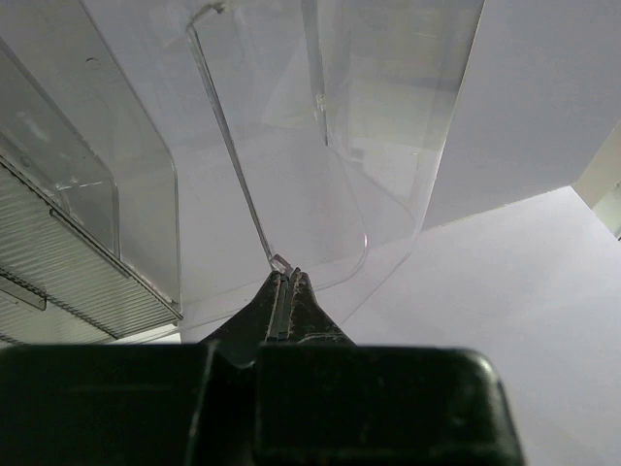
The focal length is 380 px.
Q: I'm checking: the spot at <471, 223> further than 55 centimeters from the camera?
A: Yes
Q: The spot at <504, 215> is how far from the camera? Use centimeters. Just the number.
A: 84.9
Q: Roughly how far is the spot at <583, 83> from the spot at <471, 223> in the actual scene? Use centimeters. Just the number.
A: 34.4
